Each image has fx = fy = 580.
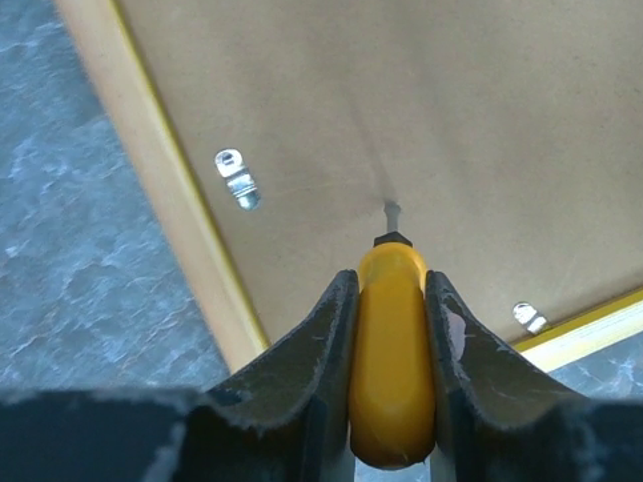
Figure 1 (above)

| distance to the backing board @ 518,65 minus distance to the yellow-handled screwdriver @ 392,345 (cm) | 11.3 |
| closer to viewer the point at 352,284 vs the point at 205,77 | point at 352,284 |
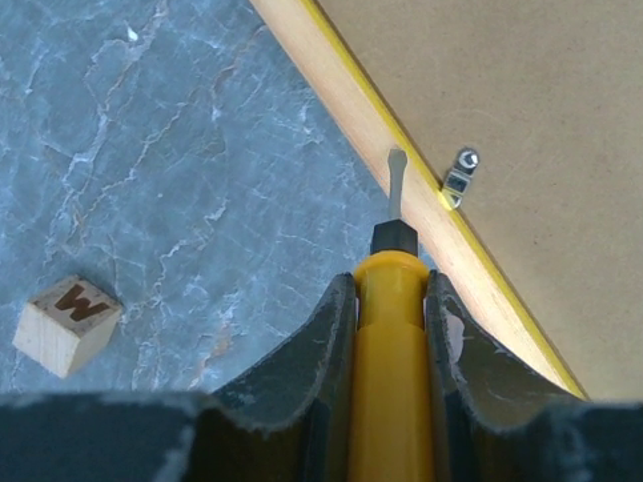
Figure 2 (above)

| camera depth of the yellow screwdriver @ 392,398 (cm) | 9.8 |
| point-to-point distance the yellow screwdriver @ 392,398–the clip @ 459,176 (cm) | 11.6 |
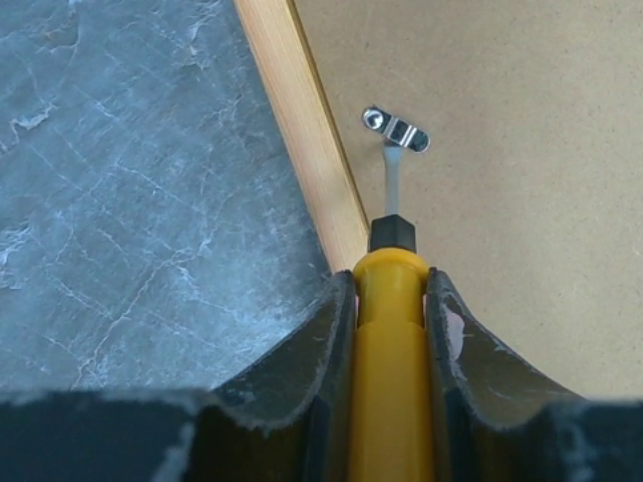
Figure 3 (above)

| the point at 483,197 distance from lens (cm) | 19.5 |
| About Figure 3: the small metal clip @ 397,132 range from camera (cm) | 19.0 |
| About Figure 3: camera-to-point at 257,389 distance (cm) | 8.0 |
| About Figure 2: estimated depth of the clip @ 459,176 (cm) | 19.7 |
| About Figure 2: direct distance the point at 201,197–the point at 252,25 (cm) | 7.7 |
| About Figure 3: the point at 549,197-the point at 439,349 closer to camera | point at 439,349 |
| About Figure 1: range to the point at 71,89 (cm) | 21.1 |
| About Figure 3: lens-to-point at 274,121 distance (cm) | 20.1 |
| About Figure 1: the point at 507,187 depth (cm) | 22.5 |
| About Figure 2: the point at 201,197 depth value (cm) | 25.4 |
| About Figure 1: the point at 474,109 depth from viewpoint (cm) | 21.5 |
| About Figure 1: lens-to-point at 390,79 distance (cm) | 20.9 |
